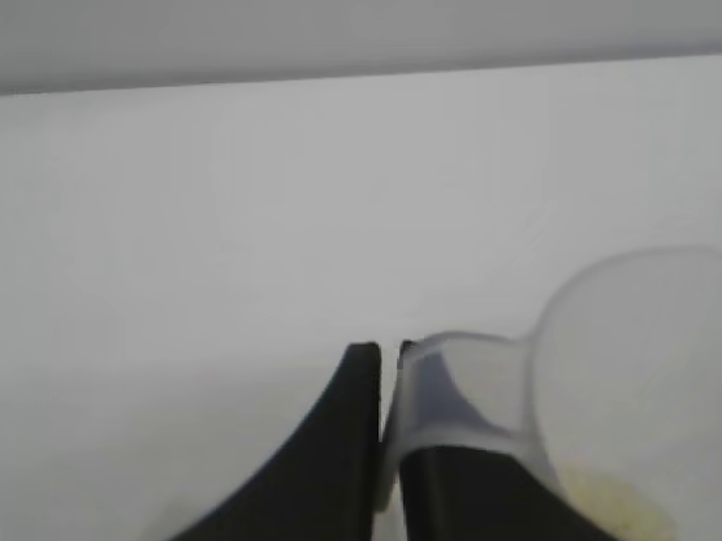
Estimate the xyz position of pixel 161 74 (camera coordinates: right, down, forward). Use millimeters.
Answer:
(-98, -97, 334)

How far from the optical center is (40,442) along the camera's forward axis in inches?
7.14

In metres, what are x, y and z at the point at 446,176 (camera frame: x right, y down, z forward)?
(0.034, -0.037, 0.260)

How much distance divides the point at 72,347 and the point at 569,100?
22.9 cm

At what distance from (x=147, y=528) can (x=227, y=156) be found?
14.8 cm

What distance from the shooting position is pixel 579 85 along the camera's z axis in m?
0.312

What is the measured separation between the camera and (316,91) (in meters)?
0.305

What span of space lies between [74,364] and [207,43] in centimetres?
18.9

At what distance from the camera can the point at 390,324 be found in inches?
8.16

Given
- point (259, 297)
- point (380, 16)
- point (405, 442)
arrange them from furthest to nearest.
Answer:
point (380, 16) > point (259, 297) > point (405, 442)

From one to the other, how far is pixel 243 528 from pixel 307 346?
0.132m

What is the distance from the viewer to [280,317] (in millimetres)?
208

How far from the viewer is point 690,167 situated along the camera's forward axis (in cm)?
26.8

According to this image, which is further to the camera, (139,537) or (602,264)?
(602,264)

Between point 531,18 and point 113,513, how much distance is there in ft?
0.974

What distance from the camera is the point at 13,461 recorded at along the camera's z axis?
7.02 inches

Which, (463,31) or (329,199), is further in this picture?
(463,31)

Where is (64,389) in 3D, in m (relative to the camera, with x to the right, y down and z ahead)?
(-0.082, 0.033, 0.193)

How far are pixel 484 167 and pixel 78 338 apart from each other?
0.517 feet

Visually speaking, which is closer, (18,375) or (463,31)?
(18,375)

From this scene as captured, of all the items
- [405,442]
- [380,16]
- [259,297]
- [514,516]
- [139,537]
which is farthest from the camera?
[380,16]

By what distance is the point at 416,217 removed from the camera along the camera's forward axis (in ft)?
0.793

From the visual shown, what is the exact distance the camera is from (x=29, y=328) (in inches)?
8.18
